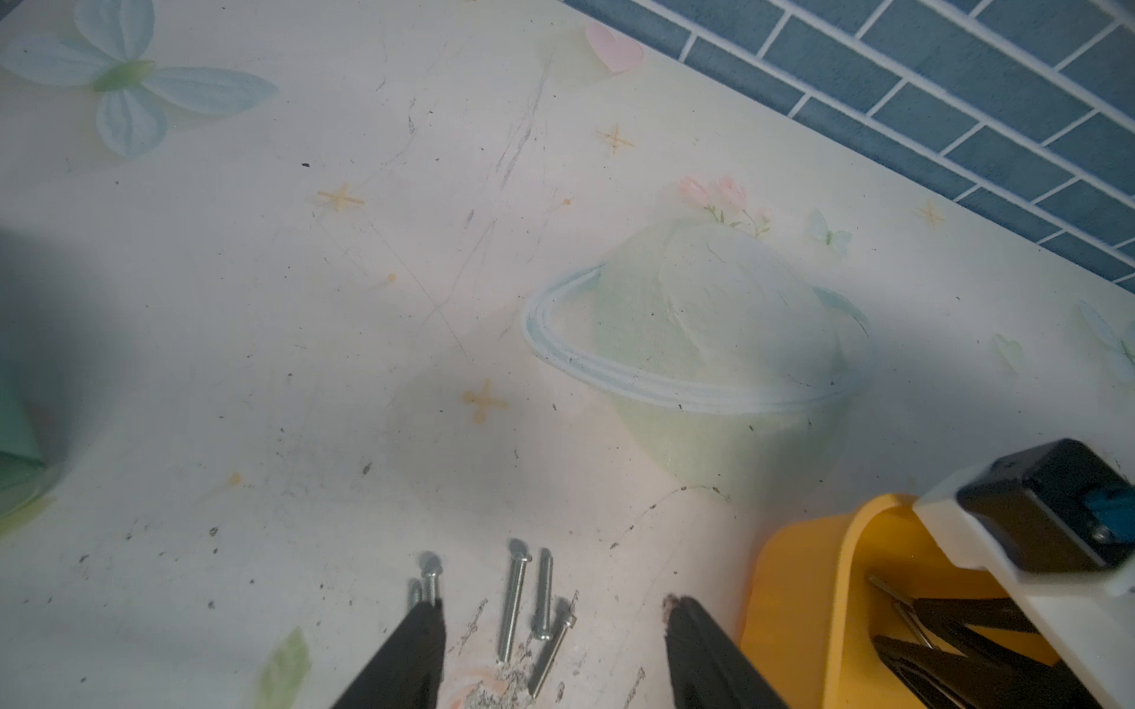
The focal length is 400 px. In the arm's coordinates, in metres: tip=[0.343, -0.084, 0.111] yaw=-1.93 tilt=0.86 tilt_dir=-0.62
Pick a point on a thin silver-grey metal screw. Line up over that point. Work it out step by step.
Thin silver-grey metal screw: at (522, 557)
Spot straight below the gripper: (491, 571)
Gap right in the picture ≈ 0.013 m
Gap up in the picture ≈ 0.006 m
Picture right, in the arm's axes = (cos(yaw), sin(yaw)) = (cos(-1.93), sin(-1.93)) = (-0.352, -0.936)
Picture up, in the arm's axes = (-sin(yaw), cos(yaw)) = (0.936, -0.352)
Move = gap right × picture right + gap up × picture up = 0.013 × (-0.352, -0.936) + 0.006 × (0.936, -0.352) = (0.001, -0.014) m
Goal = tip + move = (0.343, -0.084) + (0.001, -0.014) = (0.344, -0.098) m
Length of the move = √(0.001² + (-0.014)²) = 0.014 m
Lined up to begin with (within 0.02 m)? 0.014 < 0.02, so yes
